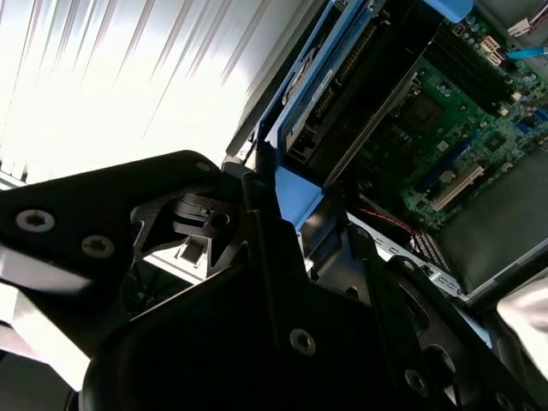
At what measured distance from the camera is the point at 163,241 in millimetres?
102

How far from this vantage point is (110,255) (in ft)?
0.224

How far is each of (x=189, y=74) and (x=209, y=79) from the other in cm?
2.7

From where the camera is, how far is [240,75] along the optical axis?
448mm

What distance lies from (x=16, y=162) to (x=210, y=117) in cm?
33.0

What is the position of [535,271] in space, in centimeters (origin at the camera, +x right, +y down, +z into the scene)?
(29.1, 7.5, 37.1)

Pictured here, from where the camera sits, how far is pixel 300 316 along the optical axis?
74 millimetres

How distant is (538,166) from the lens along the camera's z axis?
17.37 inches

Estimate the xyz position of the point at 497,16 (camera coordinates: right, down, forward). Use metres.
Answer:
(0.265, -0.220, 0.394)

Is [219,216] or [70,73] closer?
[219,216]

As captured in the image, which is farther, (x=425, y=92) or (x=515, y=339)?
(x=515, y=339)

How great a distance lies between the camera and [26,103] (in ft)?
1.593

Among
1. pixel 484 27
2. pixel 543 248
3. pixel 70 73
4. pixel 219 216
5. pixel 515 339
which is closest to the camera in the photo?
pixel 219 216

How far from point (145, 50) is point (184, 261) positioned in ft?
1.168

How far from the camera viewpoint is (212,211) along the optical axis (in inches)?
4.20

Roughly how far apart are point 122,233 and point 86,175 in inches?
0.78

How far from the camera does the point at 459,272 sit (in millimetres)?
452

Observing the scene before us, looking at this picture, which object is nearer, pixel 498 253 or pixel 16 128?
pixel 498 253

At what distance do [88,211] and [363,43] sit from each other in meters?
0.112

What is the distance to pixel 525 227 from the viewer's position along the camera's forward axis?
403mm

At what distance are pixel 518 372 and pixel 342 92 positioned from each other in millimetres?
673

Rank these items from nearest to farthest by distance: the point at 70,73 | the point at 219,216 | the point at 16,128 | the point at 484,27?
the point at 219,216 < the point at 484,27 < the point at 70,73 < the point at 16,128

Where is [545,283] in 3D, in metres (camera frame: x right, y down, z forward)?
(0.467, 0.137, 0.572)
